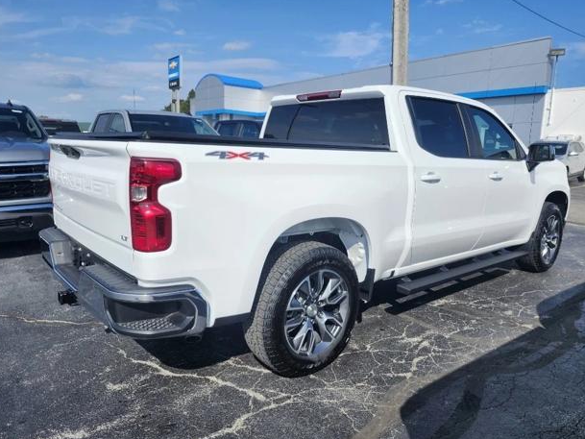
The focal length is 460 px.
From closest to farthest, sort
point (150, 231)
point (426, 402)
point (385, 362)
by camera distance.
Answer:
point (150, 231), point (426, 402), point (385, 362)

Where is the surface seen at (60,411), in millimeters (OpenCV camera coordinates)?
(-1381, 1146, 2740)

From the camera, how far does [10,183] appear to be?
17.9 feet

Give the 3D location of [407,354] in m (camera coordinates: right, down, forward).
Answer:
(0.89, 1.04, 3.52)

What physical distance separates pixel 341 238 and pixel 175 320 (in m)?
1.49

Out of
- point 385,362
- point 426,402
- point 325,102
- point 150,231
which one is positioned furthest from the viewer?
point 325,102

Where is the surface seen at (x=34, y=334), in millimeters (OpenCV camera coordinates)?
(-2130, 950, 3787)

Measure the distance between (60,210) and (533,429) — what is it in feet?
11.7

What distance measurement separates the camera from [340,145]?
10.6 feet

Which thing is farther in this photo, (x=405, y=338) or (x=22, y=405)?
(x=405, y=338)

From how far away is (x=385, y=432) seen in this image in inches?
101

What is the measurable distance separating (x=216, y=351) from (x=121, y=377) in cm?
71

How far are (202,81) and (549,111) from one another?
24.8m

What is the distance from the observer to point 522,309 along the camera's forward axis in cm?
454

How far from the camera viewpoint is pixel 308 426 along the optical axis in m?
2.63

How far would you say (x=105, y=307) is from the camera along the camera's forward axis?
8.32 feet

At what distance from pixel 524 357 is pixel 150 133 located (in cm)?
315

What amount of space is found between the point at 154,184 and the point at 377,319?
2629 millimetres

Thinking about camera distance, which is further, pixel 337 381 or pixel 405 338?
pixel 405 338

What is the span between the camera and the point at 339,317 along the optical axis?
3341 mm

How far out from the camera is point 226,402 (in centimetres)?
285

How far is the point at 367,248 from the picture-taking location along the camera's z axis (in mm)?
3494

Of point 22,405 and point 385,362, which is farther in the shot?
point 385,362
